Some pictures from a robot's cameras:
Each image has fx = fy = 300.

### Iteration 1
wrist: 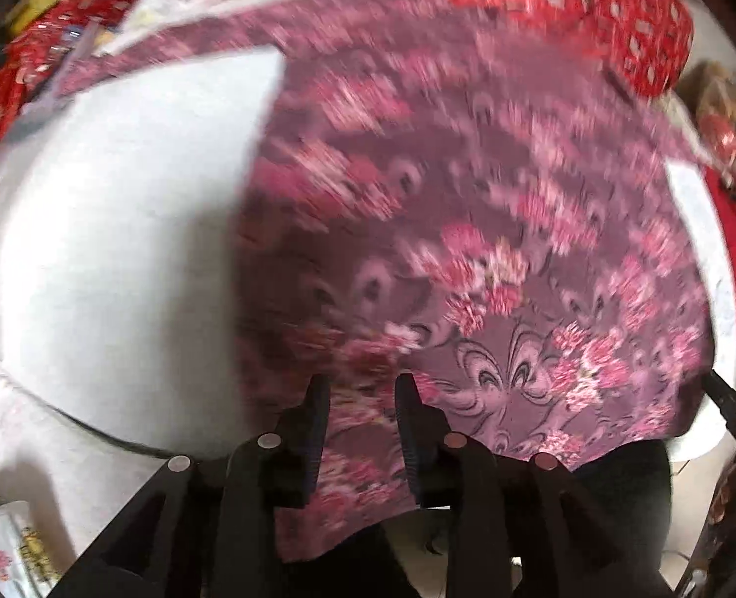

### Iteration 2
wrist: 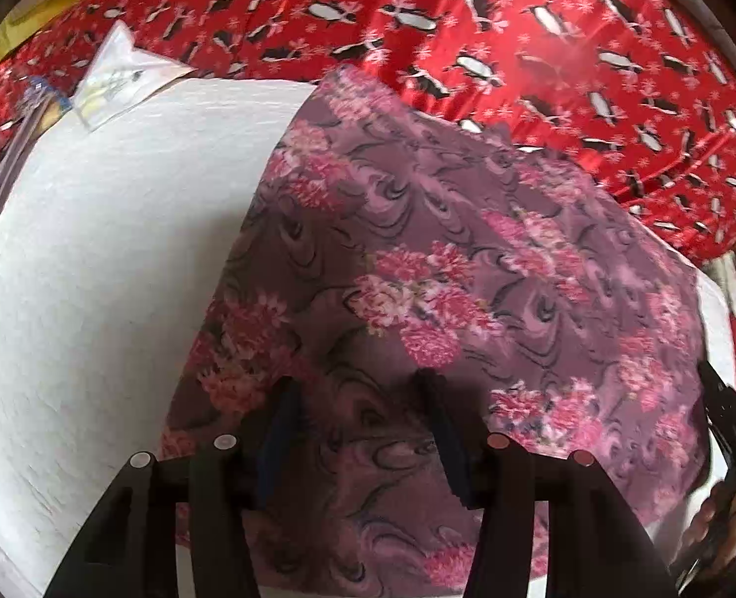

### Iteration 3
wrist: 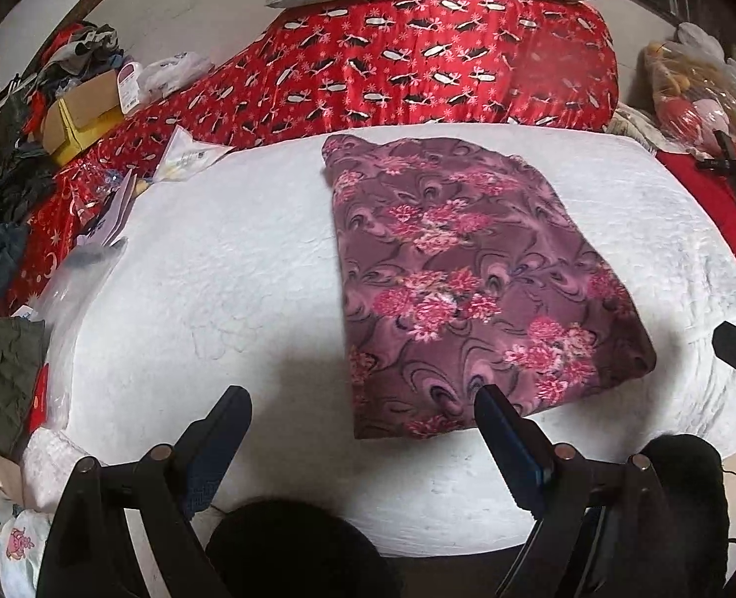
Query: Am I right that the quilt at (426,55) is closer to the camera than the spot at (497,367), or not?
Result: nope
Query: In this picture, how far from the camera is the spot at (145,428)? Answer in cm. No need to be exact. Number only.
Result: 20
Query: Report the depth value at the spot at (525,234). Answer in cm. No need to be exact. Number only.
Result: 20
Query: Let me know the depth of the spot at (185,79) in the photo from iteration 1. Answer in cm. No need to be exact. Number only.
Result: 16
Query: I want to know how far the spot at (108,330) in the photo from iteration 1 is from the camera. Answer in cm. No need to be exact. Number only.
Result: 14
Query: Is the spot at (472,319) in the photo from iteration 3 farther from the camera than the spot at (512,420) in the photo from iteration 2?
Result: yep
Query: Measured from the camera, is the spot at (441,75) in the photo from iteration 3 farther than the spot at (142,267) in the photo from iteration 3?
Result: yep
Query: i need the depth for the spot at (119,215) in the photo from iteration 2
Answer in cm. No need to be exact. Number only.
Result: 14
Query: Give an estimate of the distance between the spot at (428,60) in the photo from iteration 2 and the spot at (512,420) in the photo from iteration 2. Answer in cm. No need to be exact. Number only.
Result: 33
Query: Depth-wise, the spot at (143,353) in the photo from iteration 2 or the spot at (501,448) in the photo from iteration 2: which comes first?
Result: spot at (501,448) in the photo from iteration 2
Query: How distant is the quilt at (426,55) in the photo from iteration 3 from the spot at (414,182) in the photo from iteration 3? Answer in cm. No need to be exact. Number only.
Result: 41
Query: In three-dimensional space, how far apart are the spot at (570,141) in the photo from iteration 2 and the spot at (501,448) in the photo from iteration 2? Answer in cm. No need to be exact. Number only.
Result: 37
